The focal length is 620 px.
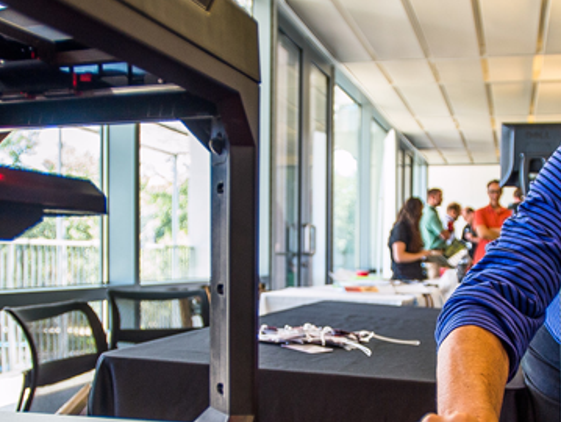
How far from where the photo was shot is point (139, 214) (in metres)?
3.89

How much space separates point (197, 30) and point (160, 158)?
12.6 ft

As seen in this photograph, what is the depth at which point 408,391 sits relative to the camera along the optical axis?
1.34 metres

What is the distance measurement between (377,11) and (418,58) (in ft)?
4.62

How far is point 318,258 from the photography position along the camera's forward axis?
677cm

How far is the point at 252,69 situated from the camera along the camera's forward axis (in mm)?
627

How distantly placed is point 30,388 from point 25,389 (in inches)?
2.8

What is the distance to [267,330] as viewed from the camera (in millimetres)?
1949

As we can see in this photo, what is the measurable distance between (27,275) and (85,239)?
490 millimetres

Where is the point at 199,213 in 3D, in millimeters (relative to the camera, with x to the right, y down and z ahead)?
(-574, 34, 4690)

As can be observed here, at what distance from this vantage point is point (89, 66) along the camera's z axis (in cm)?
66

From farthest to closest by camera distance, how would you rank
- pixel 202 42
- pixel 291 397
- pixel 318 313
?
1. pixel 318 313
2. pixel 291 397
3. pixel 202 42

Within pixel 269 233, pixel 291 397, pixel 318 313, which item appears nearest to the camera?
pixel 291 397

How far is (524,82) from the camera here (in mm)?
7358

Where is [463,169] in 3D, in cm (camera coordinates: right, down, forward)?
(453, -101, 1497)

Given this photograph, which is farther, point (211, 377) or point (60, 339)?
point (60, 339)

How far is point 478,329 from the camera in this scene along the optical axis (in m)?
0.73

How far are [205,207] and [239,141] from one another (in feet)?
13.4

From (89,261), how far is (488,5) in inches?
147

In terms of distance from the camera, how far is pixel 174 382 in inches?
62.4

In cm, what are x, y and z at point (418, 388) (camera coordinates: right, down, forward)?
(31, 40, 133)

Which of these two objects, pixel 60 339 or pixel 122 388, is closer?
pixel 122 388

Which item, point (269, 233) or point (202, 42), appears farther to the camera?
point (269, 233)
